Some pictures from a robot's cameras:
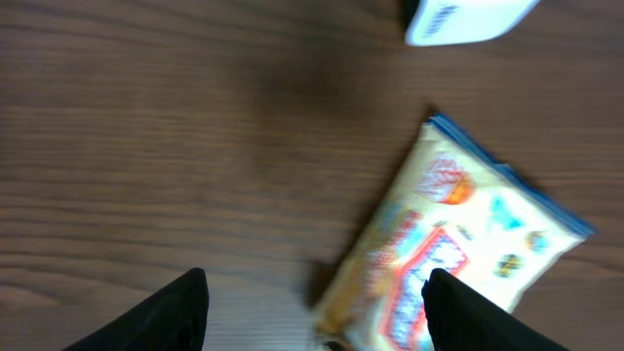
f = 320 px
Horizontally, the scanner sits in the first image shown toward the right.
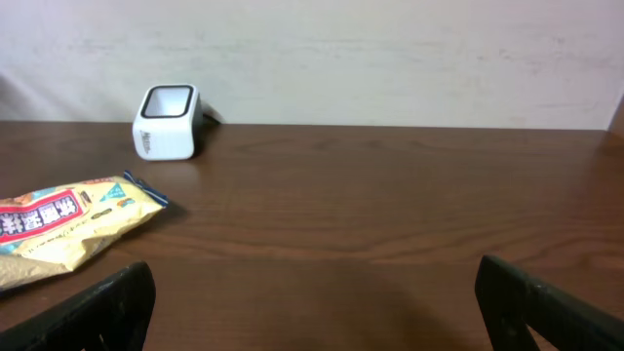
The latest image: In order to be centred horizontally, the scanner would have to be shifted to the right.
